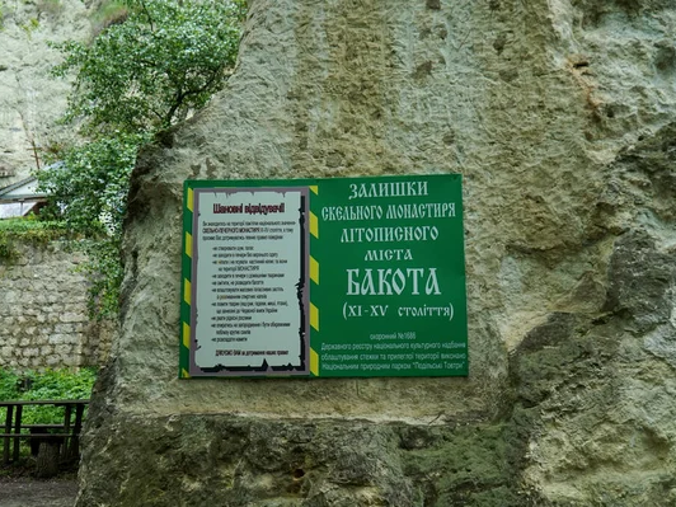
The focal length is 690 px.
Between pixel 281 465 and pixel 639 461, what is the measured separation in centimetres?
124

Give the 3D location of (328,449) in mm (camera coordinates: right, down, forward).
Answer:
(-35, 708, 2482)

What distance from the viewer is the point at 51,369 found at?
13.3m

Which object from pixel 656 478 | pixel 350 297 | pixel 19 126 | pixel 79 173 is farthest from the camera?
pixel 19 126

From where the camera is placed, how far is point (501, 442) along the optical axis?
2.44 m

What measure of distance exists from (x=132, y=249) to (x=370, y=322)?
1074 millimetres

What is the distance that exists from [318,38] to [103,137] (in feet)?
23.4

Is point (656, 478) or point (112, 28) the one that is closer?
point (656, 478)

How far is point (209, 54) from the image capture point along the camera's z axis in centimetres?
900

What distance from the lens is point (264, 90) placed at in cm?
289

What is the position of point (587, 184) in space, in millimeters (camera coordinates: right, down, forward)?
(954, -262, 2645)

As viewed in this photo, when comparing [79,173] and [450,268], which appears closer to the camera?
[450,268]

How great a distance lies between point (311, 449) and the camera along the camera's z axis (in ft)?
8.19

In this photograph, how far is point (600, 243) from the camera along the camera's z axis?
260 cm

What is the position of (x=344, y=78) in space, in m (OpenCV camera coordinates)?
(0.03, -0.74, 2.89)

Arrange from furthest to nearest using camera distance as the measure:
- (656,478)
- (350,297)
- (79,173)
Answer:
(79,173) > (350,297) > (656,478)

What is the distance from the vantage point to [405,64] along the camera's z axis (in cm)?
286

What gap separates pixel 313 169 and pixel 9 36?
25797 millimetres

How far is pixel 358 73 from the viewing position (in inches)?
114

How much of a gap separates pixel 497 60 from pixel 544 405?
139 centimetres

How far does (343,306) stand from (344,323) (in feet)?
0.21

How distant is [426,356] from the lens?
8.65 ft

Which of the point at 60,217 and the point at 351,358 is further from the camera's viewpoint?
the point at 60,217
